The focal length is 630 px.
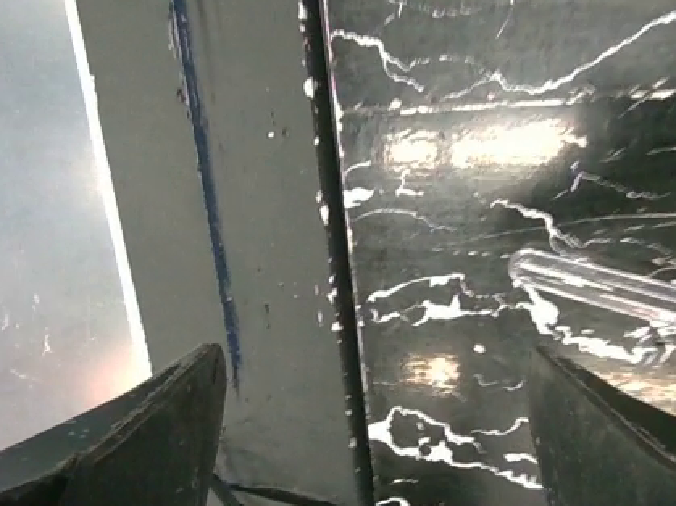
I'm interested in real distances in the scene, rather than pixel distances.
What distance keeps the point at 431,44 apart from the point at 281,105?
0.07 meters

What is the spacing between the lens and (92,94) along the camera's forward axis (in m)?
0.31

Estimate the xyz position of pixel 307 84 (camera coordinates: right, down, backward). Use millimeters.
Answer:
(-12, -66, -250)

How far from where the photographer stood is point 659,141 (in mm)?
192

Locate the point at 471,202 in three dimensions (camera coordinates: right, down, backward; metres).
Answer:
(0.049, -0.019, -0.229)

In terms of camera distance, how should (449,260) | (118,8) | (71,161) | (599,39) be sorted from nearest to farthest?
(599,39) → (449,260) → (118,8) → (71,161)

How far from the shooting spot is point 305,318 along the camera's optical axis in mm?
280

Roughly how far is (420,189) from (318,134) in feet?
0.16

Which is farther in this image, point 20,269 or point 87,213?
point 20,269

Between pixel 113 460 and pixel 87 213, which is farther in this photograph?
pixel 87 213

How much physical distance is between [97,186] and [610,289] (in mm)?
245

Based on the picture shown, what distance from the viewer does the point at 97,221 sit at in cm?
33.0

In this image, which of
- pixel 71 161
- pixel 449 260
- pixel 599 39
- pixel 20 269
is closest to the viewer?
pixel 599 39

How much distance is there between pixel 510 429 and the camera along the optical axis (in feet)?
0.80

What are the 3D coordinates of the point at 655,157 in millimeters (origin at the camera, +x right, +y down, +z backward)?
(101, -30, -194)

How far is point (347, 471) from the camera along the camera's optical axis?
0.29 metres

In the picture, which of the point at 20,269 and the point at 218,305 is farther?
the point at 20,269

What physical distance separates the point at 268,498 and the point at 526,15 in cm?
24.7

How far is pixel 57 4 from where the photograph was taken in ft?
1.00

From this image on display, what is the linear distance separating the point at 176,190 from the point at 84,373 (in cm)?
14.2

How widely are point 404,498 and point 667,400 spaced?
0.411 feet

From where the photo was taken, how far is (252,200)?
278 millimetres

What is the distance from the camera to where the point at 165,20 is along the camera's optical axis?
0.28m
